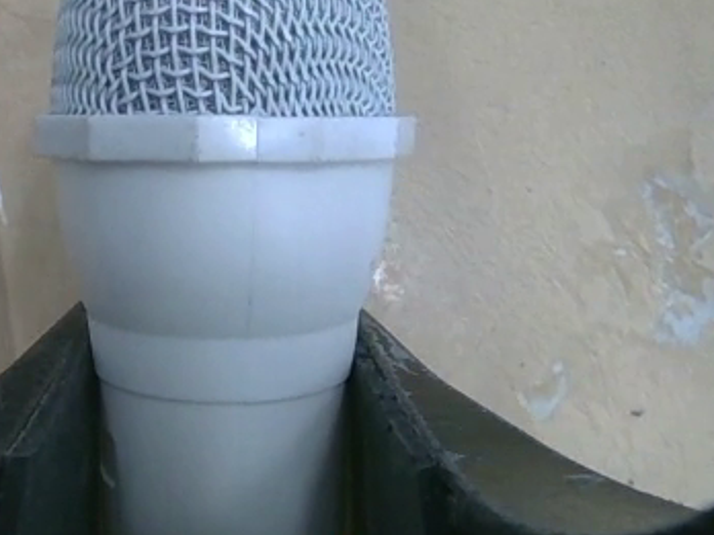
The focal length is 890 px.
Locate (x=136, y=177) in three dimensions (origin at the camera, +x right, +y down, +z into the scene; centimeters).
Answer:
(-2.3, -0.9, 8.9)

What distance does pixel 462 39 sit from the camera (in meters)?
0.216

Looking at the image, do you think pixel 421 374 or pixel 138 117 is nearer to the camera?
pixel 138 117

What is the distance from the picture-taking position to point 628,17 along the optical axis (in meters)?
0.234

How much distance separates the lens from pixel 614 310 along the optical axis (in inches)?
8.67

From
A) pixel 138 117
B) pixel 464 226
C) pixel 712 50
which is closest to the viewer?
pixel 138 117

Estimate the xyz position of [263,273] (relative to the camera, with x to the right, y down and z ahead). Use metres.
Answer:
(-0.010, 0.001, 0.094)

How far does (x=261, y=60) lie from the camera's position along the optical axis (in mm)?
89

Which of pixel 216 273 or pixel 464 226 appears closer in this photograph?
pixel 216 273

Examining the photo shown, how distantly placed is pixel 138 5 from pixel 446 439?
5.3 centimetres

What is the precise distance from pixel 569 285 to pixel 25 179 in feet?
0.412

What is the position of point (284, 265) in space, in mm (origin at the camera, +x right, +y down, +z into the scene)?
(-8, 0, 95)

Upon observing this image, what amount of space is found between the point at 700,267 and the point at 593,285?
0.031 m

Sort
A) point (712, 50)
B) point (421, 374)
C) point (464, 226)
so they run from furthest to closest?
point (712, 50) > point (464, 226) > point (421, 374)

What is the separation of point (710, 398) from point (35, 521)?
18.5 centimetres

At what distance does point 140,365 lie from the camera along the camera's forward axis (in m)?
0.102

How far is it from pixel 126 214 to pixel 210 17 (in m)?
0.022

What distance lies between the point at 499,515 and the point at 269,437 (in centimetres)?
4.5

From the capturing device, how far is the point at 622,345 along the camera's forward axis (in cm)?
22.0

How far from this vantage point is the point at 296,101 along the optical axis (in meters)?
0.091

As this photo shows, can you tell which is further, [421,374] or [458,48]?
[458,48]

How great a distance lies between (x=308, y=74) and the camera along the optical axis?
9.2cm

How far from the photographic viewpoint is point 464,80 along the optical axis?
8.45 inches
